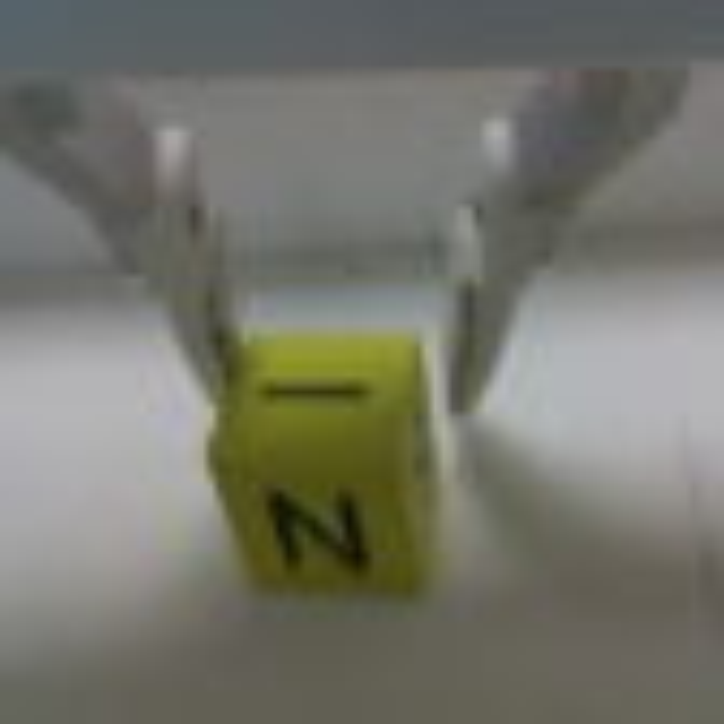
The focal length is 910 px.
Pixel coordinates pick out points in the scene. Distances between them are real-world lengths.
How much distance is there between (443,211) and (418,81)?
0.035 metres

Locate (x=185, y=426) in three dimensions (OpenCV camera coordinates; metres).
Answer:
(-0.041, 0.014, 0.202)

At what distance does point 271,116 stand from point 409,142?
0.034 metres

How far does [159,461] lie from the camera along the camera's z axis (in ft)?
0.640

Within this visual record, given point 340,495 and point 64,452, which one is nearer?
point 340,495

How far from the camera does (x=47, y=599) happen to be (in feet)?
0.560

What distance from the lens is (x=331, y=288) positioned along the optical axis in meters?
0.233

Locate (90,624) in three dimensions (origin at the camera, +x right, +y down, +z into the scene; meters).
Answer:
(-0.051, 0.047, 0.165)

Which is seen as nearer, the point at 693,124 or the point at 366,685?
the point at 366,685

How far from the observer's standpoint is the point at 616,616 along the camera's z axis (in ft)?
0.499

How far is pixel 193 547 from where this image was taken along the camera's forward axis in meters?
0.176

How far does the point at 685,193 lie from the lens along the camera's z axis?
22.3 cm

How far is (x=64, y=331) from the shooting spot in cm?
23.4

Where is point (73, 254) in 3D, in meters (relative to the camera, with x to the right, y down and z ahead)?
(-0.082, -0.030, 0.253)

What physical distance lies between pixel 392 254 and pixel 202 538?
98mm

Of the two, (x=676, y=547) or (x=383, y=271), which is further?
(x=383, y=271)

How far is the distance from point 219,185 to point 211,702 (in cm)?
13.2

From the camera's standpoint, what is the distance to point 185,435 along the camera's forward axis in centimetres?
20.0

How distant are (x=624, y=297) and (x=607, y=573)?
0.254 ft

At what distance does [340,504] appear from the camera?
14.6 cm

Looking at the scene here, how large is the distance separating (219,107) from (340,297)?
54 mm
